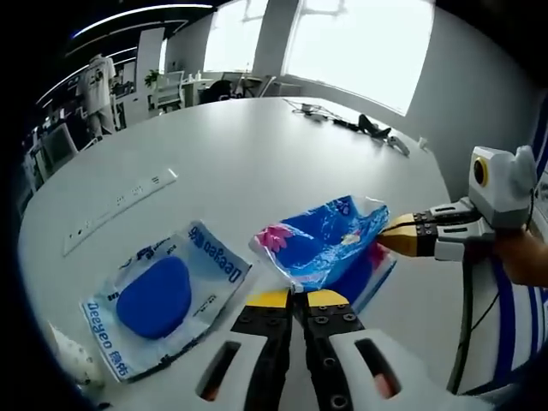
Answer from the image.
Prompt: How much distance separates the camera from the shiny blue plastic bag @ (330, 248)?
Response: 5.5 inches

Prompt: What's the 3D distance the point at (342, 168) to the shiny blue plastic bag @ (330, 248)?
Response: 13.2 inches

Prompt: what is distance of the big white table @ (283, 145) to the camera
Response: 18.0 inches

Prompt: Kindly provide the distance between the point at (437, 217) and the point at (183, 326).
Response: 10.9 inches

Prompt: What's the distance to the point at (310, 142) from the camera position?
Response: 20.1 inches

Prompt: Report the depth value at the point at (413, 111).
Response: 55.4 inches

Prompt: What is the direct line distance between the big white table @ (283, 145) and the point at (310, 142)?
Response: 3.9 inches

